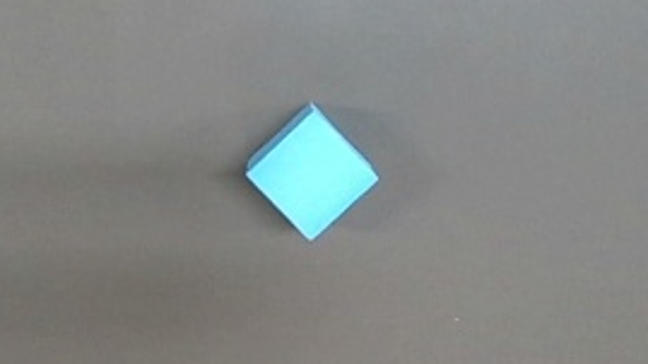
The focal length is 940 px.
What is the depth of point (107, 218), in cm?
65.7
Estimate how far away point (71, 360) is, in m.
0.672
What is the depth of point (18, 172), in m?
0.655
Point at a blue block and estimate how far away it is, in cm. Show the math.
Location: (307, 169)
Endpoints: (277, 136), (346, 210)
Size in pixels = √((346 - 277)² + (210 - 136)²) = 101 px
Physical size ≈ 6.4 cm
Depth = focal length × physical size / size in pixels = 940 × 6.4 / 101 = 59.6 cm
